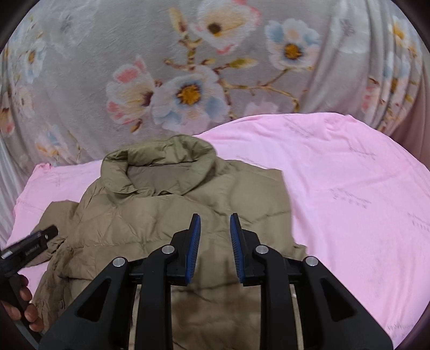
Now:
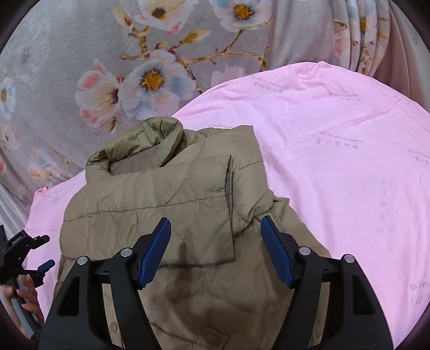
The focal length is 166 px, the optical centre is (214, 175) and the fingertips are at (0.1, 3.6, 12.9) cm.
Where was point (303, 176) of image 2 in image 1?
[318, 227]
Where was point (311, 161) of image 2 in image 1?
[326, 215]
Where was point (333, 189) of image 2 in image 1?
[341, 242]
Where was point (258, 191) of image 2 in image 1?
[285, 240]
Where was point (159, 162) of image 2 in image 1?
[190, 185]
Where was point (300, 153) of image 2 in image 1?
[318, 205]
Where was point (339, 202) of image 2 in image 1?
[343, 254]
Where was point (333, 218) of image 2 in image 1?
[336, 266]
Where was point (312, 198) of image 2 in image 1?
[323, 247]
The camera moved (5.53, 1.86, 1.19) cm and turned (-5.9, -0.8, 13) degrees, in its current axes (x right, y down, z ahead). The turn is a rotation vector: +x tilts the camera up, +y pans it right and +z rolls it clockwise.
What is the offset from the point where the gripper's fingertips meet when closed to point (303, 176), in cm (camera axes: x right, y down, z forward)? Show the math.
Match in image 1: (318, 227)
Lens distortion: too large to triangulate
Depth ≈ 19.7 cm
Right of the camera ≈ 11.7 cm
Down from the camera ≈ 0.2 cm
Offset = (right, down, depth) − fingertips = (11.7, 0.2, 19.7) − (0.1, 3.6, 12.9) = (11.6, -3.4, 6.8) cm
Between the fingers? no
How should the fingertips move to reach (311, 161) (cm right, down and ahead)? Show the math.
Match in image 1: (326, 215)
Lens distortion: too large to triangulate
Depth ≈ 20.8 cm
Right of the camera ≈ 13.8 cm
Down from the camera ≈ -1.9 cm
Offset = (right, down, depth) − fingertips = (13.8, -1.9, 20.8) − (0.1, 3.6, 12.9) = (13.7, -5.5, 7.9) cm
Between the fingers? no
